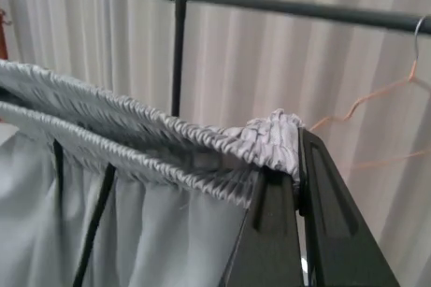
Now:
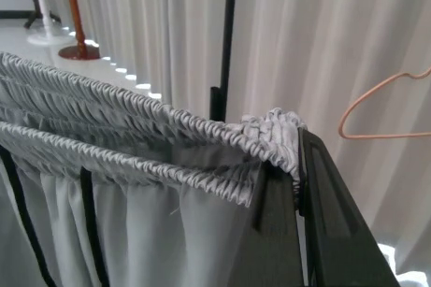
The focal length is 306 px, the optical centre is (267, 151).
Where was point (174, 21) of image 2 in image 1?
[116, 84]
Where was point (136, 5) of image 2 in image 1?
[75, 69]
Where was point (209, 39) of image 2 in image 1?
[153, 100]
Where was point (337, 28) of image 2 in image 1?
[274, 88]
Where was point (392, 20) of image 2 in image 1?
[319, 80]
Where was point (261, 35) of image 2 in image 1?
[204, 95]
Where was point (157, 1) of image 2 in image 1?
[98, 66]
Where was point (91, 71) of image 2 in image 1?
hidden
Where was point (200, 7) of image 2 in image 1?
[143, 71]
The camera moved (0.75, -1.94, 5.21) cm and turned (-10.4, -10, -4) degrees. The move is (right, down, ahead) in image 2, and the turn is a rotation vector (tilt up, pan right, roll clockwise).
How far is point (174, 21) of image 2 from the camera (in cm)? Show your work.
In image 1: (116, 84)
Lens distortion: small
With the camera's turn undone = (116, 84) rotated by (10.4, 10, 4) degrees = (178, 21)
Disparity in x = 178 - 174 = 4 px, too small to triangulate
Depth by eye ≈ 189.1 cm
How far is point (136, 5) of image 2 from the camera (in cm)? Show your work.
In image 1: (75, 69)
Lens distortion: small
With the camera's turn undone = (75, 69) rotated by (10.4, 10, 4) degrees = (140, 5)
Disparity in x = 140 - 136 = 4 px, too small to triangulate
Depth by eye ≈ 219.9 cm
